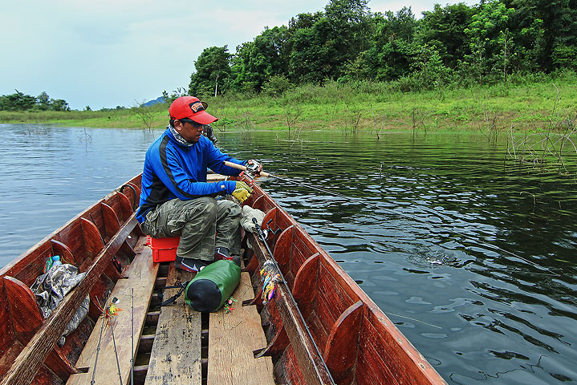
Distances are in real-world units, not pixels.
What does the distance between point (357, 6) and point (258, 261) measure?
127 ft

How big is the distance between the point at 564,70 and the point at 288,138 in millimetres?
18439

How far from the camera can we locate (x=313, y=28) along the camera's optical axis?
36944 millimetres

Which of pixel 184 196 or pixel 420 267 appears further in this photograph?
pixel 420 267

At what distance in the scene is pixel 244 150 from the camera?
1581cm

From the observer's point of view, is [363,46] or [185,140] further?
[363,46]

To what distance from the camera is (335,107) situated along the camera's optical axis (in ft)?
83.5

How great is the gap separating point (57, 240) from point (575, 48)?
1282 inches

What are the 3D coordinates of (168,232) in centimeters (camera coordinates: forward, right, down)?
(374, -115, 38)

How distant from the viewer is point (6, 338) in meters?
2.49

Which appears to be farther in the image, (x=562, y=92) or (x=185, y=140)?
(x=562, y=92)

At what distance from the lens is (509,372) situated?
120 inches

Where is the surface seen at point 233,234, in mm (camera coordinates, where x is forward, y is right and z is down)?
(4072, -567, 436)

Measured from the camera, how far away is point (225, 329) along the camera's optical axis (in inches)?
116

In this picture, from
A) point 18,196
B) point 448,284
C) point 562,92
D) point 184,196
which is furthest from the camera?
point 562,92

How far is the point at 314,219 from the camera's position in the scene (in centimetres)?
680

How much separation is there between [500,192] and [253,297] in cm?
672

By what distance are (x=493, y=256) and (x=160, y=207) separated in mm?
4121

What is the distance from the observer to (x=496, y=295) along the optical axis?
164 inches

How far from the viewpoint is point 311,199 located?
322 inches

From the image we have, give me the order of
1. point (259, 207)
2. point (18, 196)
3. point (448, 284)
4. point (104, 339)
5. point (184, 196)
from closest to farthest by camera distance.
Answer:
point (104, 339) → point (184, 196) → point (448, 284) → point (259, 207) → point (18, 196)

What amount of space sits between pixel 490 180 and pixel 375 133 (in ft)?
39.4

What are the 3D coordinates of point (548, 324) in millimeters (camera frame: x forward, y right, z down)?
(3627, 2366, 1201)
